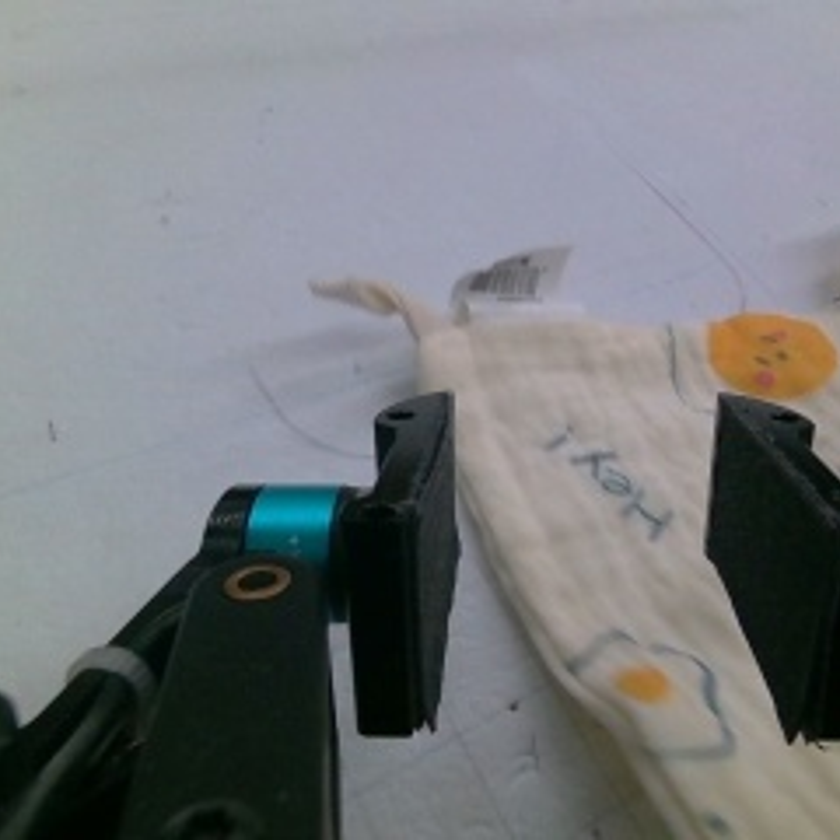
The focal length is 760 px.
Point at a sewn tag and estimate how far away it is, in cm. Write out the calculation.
Pixel: (512, 288)
Endpoints: (455, 286), (557, 282)
Apparent size = sqrt((557 - 455)^2 + (286 - 282)^2) = 102 px
Actual size: about 3.0 cm
Depth = focal length * actual size / apparent size = 760 * 3.0 / 102 = 22.4 cm
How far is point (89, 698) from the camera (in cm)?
6.0
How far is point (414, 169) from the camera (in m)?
0.238
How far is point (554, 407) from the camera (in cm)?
18.6
